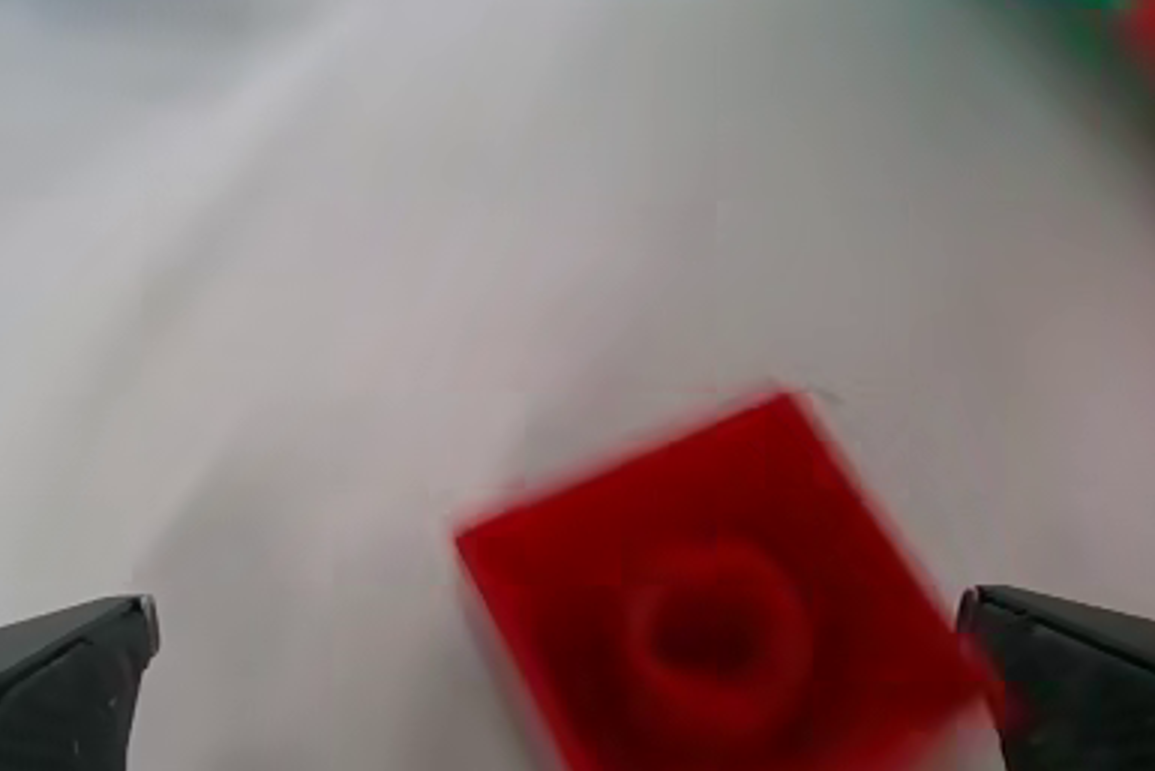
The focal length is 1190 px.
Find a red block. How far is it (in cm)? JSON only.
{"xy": [736, 658], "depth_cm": 10.5}
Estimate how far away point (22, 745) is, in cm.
7.4
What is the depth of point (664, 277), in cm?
13.8
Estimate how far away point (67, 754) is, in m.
0.082
